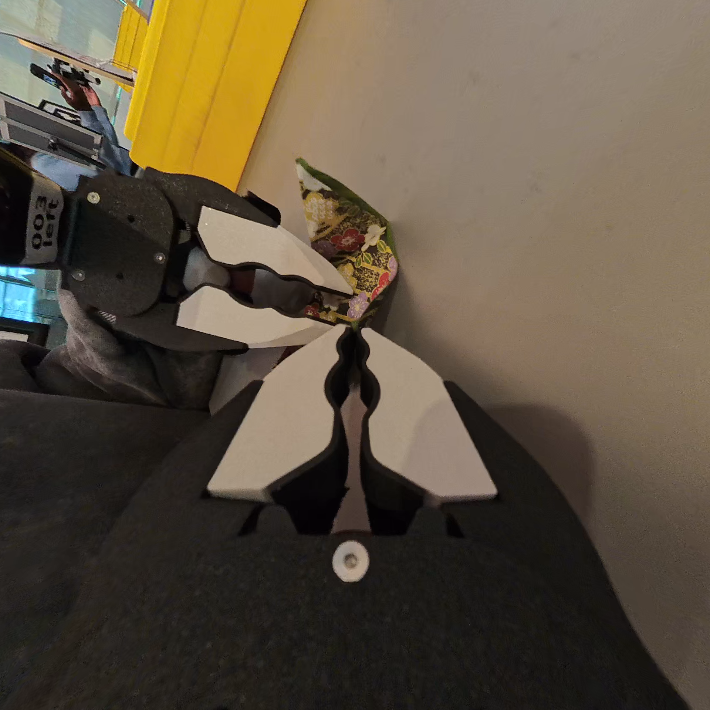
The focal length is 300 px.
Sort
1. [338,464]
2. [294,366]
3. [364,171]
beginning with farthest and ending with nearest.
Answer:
1. [364,171]
2. [294,366]
3. [338,464]

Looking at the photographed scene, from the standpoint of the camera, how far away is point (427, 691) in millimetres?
37

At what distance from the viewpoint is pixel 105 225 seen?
0.155m

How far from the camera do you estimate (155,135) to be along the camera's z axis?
0.965 feet

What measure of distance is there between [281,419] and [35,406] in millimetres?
306

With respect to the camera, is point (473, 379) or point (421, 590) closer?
point (421, 590)

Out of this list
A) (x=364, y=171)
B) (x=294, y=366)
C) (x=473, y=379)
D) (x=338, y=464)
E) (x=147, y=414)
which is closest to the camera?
(x=338, y=464)

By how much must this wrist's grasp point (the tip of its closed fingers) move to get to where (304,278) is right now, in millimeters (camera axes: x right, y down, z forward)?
(-28, -33, 26)

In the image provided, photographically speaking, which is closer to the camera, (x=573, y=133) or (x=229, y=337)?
(x=573, y=133)

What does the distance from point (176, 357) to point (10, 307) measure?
194.67 inches

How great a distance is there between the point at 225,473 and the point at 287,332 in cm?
11.1

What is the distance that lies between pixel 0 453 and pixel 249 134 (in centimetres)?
37.6

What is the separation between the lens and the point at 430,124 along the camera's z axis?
0.536 ft

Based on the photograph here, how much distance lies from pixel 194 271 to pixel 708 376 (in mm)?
221

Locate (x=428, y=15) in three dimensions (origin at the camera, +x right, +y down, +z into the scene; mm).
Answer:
(44, -202, 177)

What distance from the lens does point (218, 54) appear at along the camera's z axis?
0.285 m

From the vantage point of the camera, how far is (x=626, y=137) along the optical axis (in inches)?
3.98

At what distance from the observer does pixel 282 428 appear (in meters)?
0.078

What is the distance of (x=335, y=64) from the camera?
245 mm

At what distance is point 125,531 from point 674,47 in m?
0.201

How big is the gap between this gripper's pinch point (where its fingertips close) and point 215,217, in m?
0.101

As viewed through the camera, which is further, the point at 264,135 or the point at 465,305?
the point at 264,135

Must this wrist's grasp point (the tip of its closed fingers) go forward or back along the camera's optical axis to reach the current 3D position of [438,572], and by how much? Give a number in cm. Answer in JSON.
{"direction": "back", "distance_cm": 9.5}

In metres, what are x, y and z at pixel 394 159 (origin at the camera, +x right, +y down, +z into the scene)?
(0.024, -0.117, 0.179)

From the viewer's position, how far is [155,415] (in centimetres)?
29.6

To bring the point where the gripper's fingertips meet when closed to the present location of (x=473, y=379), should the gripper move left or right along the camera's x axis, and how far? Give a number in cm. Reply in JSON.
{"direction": "right", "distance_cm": 5.1}

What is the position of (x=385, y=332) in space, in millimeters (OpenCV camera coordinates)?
(17, -12, 164)
